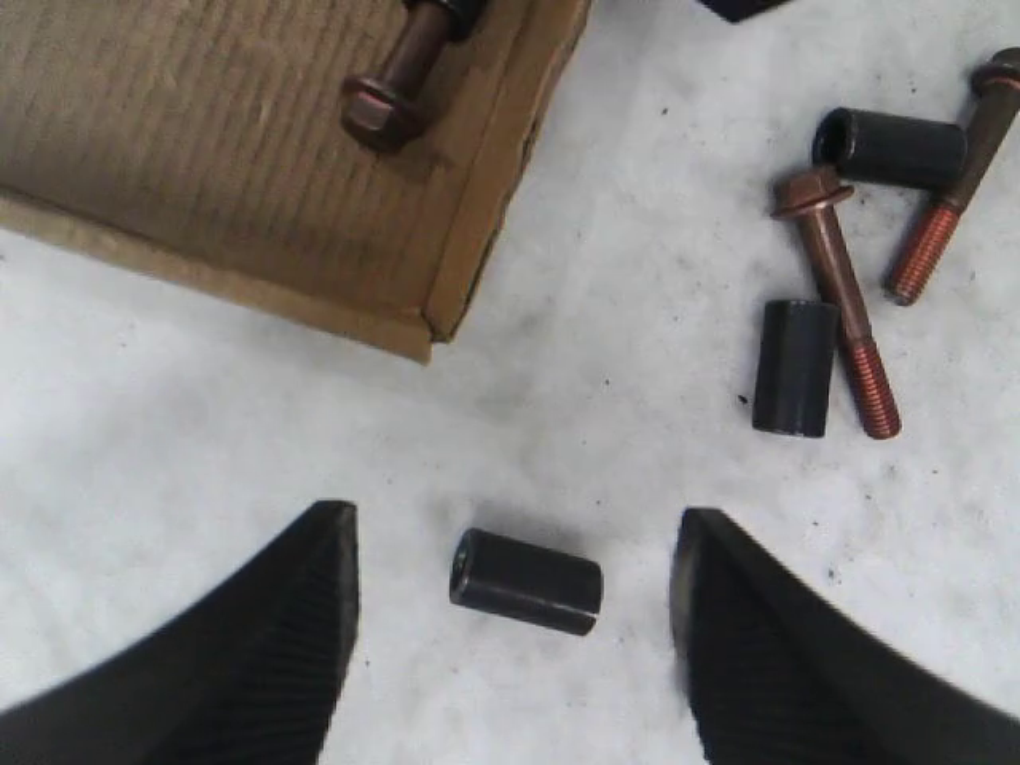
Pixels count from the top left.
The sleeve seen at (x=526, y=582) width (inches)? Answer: Approx. 0.7 in.
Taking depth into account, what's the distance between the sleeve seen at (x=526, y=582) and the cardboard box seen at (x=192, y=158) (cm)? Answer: Approx. 12.0 cm.
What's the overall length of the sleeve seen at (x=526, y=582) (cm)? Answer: Approx. 3.5 cm.
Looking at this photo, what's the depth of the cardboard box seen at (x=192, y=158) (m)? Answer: Approx. 0.174 m.
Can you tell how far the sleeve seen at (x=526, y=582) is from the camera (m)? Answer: Approx. 0.177 m.
